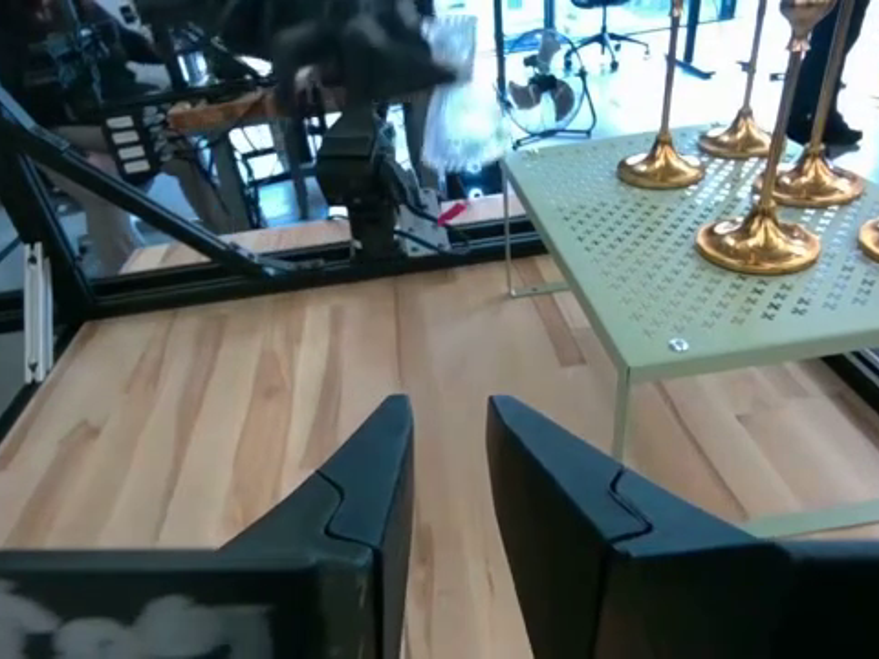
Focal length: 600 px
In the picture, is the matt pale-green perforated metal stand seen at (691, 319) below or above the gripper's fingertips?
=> Above.
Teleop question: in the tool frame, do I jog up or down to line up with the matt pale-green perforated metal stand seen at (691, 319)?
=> down
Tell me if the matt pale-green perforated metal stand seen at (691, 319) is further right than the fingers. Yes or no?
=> Yes.
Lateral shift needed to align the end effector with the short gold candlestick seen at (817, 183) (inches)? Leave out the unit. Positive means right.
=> 10.5
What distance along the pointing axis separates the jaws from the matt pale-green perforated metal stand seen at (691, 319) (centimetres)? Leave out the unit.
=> 20.0
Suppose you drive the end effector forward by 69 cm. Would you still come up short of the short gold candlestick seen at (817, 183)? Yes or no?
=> No.
